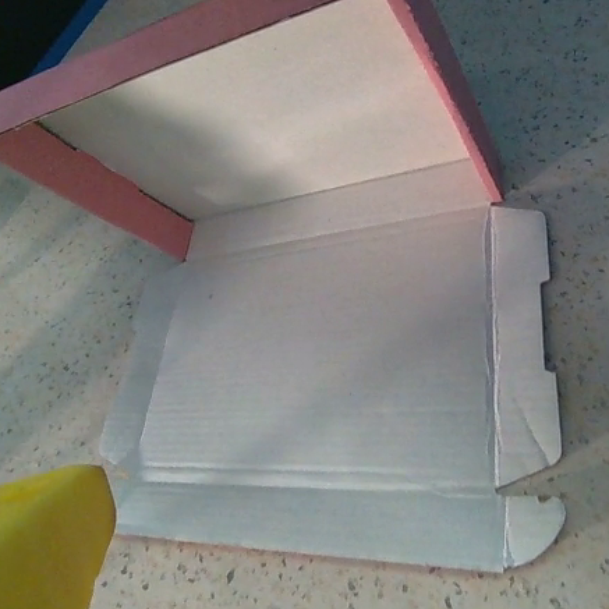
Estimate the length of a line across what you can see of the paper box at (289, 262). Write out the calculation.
True size ~ 21.4 cm
Edges: (195, 6), (399, 561)
Size in pixels = sqrt((399 - 195)**2 + (561 - 6)**2) = 591 px
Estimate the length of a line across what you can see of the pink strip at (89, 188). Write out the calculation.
True size ~ 2.4 cm
Edges: (81, 205), (103, 165)
Size in pixels = sqrt((103 - 81)**2 + (205 - 165)**2) = 46 px
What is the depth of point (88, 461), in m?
0.301
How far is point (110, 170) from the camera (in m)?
0.287
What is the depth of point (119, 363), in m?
0.325
